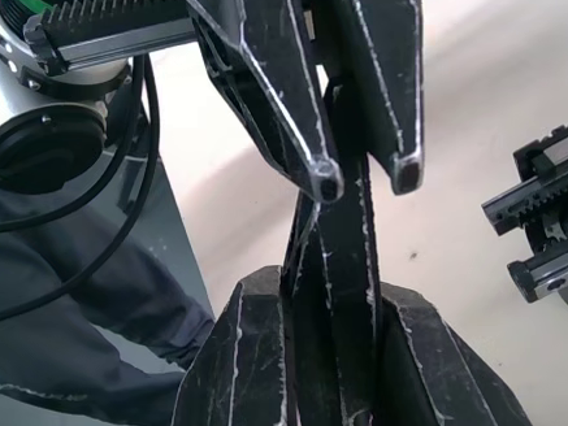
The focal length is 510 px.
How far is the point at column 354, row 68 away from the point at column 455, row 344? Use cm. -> Somewhere around 4.1 centimeters.
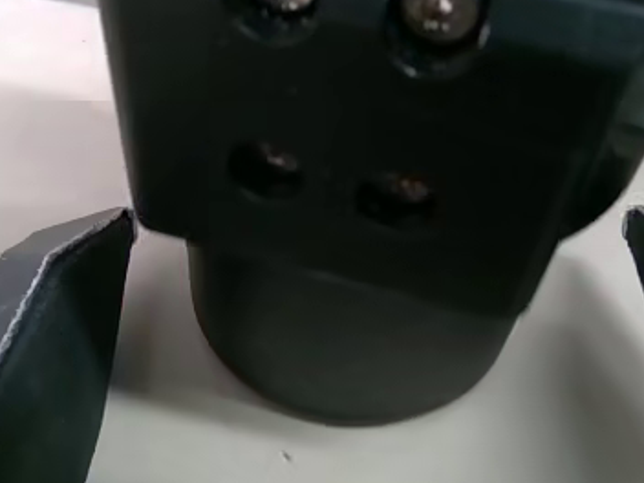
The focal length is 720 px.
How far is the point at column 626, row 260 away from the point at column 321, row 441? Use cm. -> Somewhere around 5.7 centimeters.
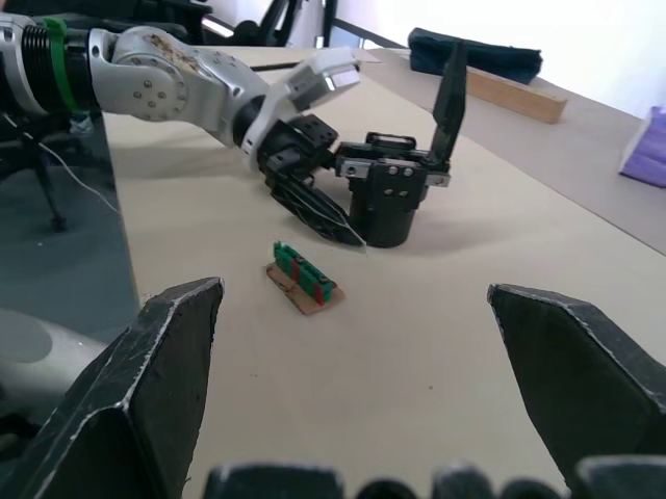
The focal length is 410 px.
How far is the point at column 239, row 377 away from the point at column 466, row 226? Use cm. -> Somewhere around 22.2 centimeters.
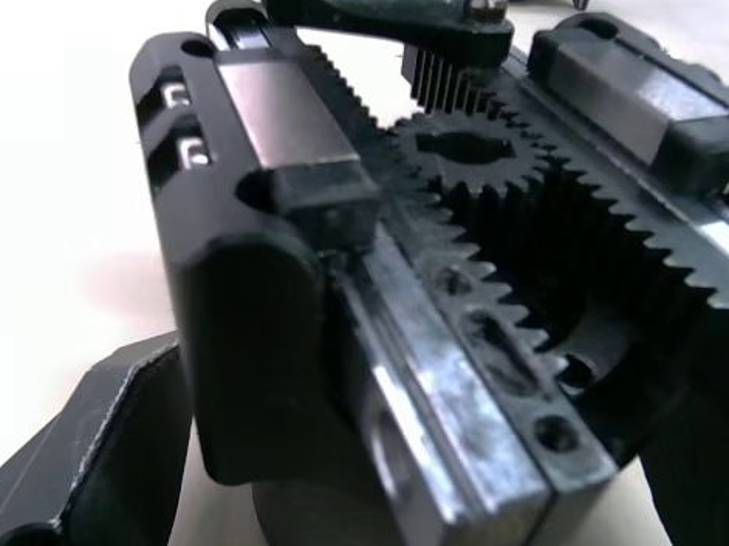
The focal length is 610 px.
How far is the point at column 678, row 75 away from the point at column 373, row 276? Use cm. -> Somewhere around 4.2 centimeters.
